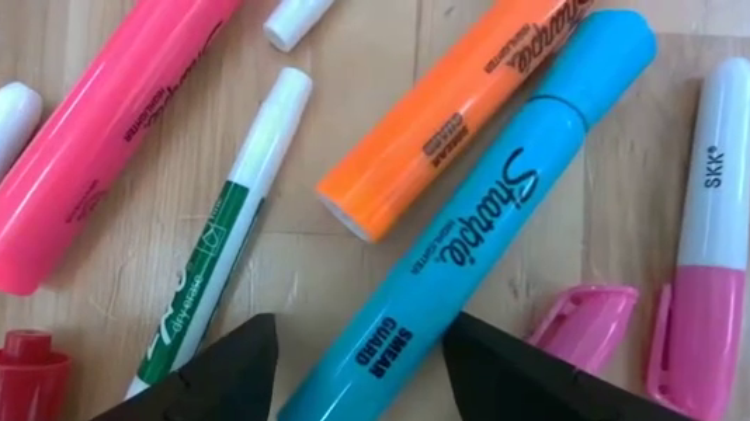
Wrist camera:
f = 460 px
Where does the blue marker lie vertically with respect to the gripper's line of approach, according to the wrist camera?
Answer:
up 2.7 cm
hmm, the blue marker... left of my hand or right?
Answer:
right
